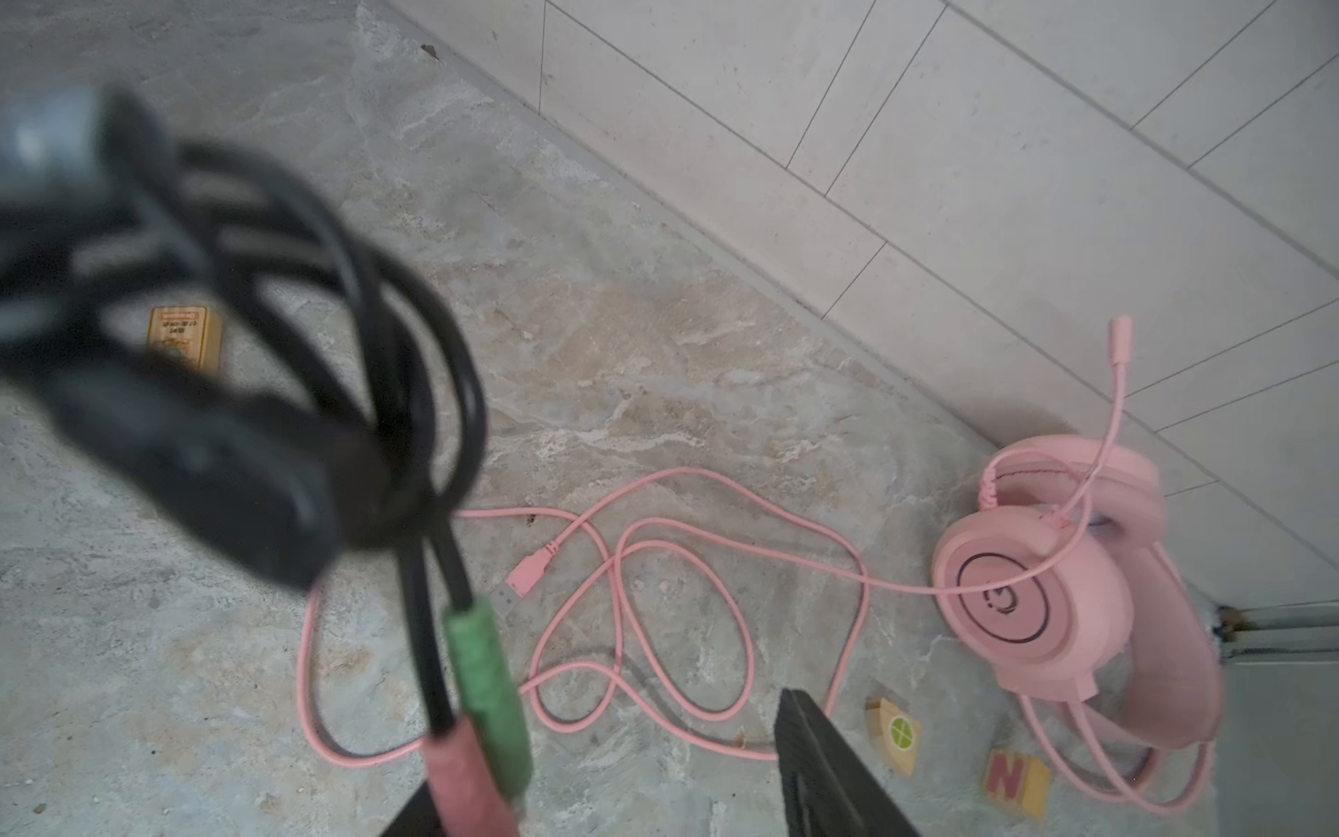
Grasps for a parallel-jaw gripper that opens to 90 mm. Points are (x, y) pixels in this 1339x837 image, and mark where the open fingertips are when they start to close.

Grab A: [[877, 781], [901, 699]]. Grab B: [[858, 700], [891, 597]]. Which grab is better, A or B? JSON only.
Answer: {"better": "A", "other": "slips"}

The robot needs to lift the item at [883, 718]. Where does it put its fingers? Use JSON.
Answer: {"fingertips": [[875, 780], [895, 695]]}

